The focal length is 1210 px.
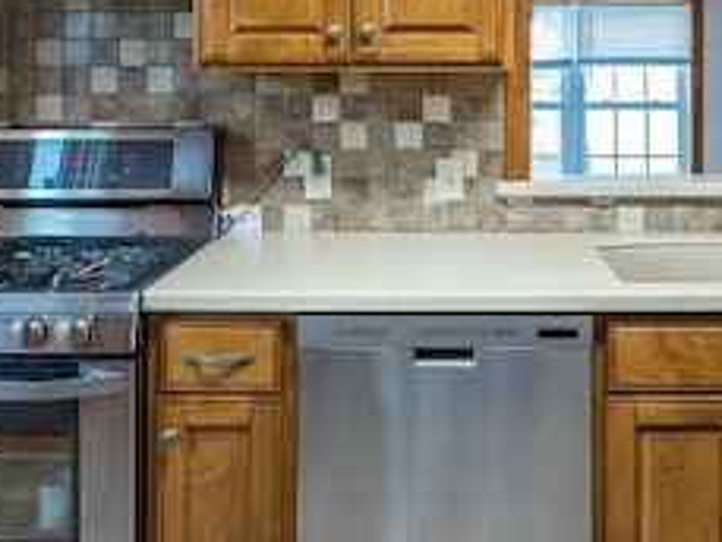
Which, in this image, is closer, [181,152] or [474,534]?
[474,534]

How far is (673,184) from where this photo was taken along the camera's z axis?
305 cm

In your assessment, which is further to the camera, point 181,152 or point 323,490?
point 181,152

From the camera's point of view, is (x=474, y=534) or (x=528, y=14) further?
(x=528, y=14)

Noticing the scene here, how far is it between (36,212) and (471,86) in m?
1.14

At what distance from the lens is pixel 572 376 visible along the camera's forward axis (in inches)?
91.7

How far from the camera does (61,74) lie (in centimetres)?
317

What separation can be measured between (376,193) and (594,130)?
15.6 feet

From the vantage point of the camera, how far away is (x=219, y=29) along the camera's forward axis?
2.75m

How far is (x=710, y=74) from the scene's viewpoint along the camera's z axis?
7.44 meters

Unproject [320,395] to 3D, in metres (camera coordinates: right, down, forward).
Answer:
(-0.07, 0.24, 2.38)

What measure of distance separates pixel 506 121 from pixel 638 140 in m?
4.77

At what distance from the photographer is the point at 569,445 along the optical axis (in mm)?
2346

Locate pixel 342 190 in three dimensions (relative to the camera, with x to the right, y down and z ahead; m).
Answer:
(-0.04, -0.21, 3.11)

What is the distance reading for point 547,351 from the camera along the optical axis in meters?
2.33

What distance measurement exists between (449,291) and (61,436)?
2.61 feet

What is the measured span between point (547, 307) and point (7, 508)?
3.66 ft

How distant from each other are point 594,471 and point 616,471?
43mm

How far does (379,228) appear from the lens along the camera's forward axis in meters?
3.11

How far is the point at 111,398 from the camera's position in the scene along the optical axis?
2387 millimetres

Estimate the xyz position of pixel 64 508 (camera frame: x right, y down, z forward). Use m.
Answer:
(-0.56, 0.45, 2.44)
